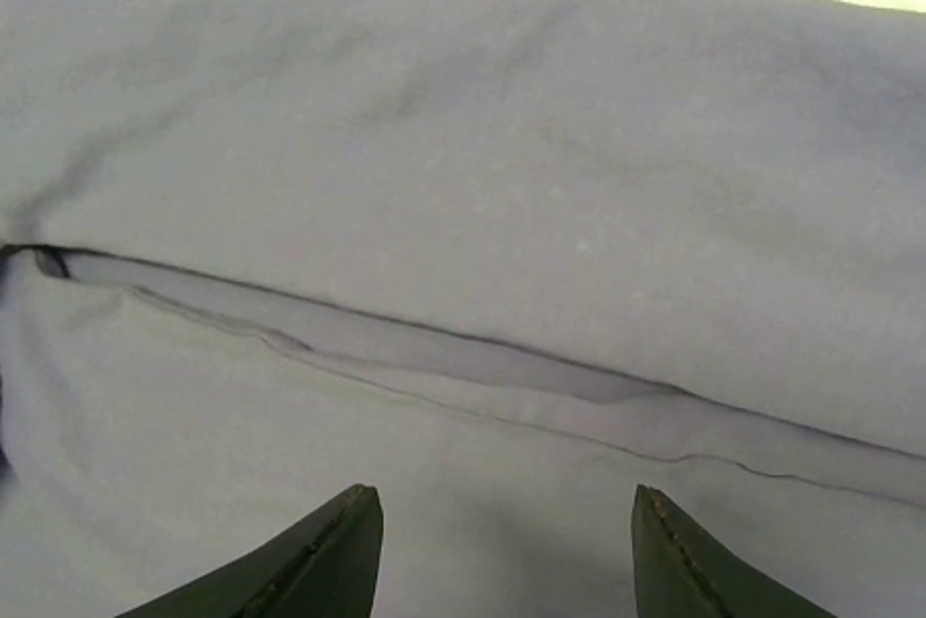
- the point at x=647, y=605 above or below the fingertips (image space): below
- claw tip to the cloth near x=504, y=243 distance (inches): 3.1
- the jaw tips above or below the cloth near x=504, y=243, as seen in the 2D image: below
